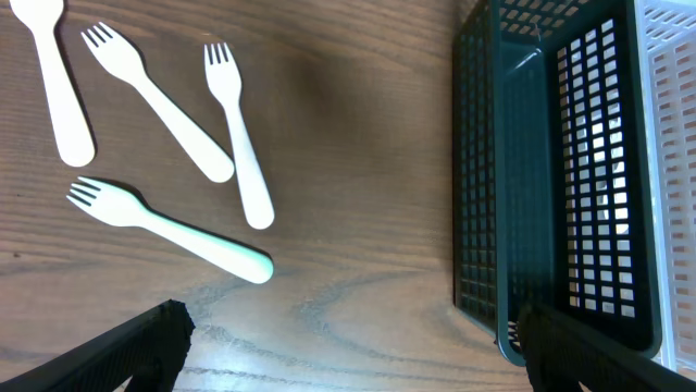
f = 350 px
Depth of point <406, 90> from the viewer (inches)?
approx. 12.7 in
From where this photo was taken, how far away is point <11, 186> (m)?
approx. 0.248 m
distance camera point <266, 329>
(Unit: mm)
approx. 271 mm
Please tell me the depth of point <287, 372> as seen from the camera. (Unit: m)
approx. 0.269 m
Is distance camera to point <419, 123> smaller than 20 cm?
no
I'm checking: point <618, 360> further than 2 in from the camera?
yes
